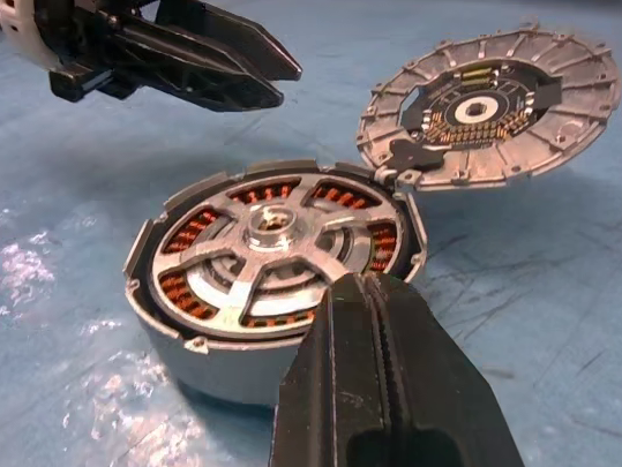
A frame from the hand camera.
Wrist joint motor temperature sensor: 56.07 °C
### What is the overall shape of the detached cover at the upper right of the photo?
Round, like a disc

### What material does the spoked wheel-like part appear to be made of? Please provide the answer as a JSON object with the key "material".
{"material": "metal"}

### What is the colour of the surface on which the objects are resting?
Blue

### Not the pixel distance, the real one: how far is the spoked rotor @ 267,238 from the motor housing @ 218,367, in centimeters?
4.3 cm

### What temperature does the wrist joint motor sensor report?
56.07 °C

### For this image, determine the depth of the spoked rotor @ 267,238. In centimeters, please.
14.5 cm

